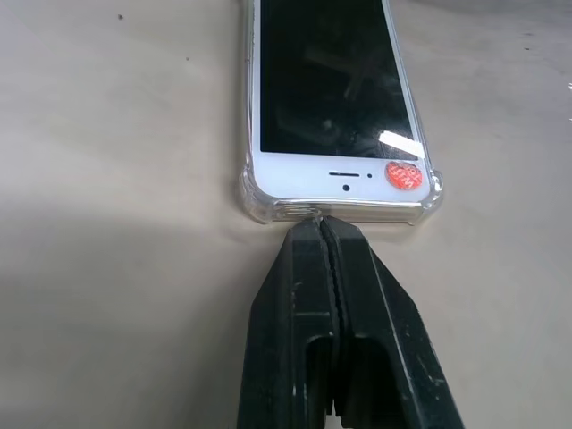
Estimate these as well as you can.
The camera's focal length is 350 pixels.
Prompt: If I'm looking through this camera, how far away is point (96,153)? Reply in plain English.
Response: 10.3 centimetres from the camera.

Prompt: Which object, point (336,281) or point (405,134), has more distance to the camera? Reply in plain English.
Response: It would be point (405,134).

Prompt: Report the depth value at point (317,180). Reply in plain English.
Response: About 10.3 centimetres.

Prompt: Measure how much further back point (498,46) is relative to point (258,35). Reply in plain English.
Response: 3.8 centimetres behind.

Prompt: Checking: how far is point (459,244) from my camera right now? Reply in plain English.
Response: It's about 11.0 centimetres away.

Prompt: From point (336,281), how far is point (498,46)? Reply in plain English.
Response: I get 16.0 centimetres.

Prompt: How far apart are point (459,244) and point (317,180) in real space, point to point? Reply in plain English.
Response: Best guess: 5.0 centimetres.

